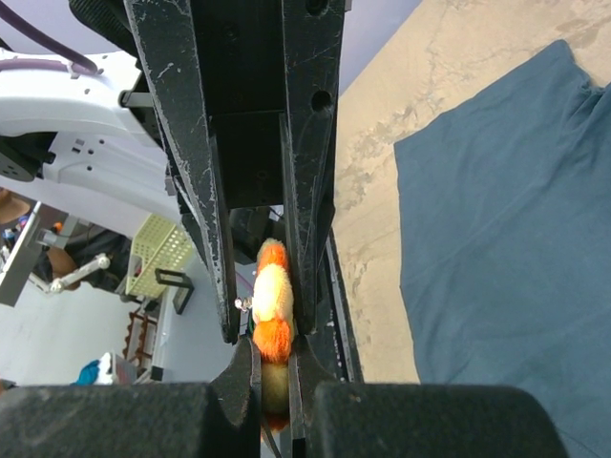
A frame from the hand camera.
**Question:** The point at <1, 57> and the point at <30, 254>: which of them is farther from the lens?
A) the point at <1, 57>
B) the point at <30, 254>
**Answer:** B

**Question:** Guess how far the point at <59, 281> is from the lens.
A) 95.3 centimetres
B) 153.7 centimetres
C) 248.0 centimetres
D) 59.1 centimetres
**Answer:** B

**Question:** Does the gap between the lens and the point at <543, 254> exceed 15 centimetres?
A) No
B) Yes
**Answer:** B

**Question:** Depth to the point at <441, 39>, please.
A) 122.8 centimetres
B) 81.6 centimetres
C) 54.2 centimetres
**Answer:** C

